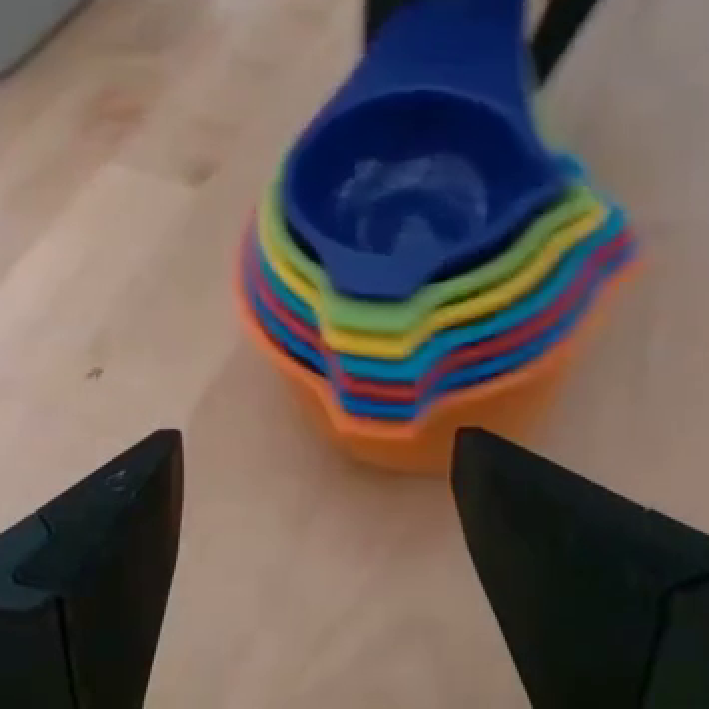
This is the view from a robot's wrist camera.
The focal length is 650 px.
Is the dark blue measuring cup on the left or right of the gripper as seen in the photo?
A. right
B. left
A. right
how far till the fingertips are even with the dark blue measuring cup
A. 107 mm
B. 51 mm
B. 51 mm
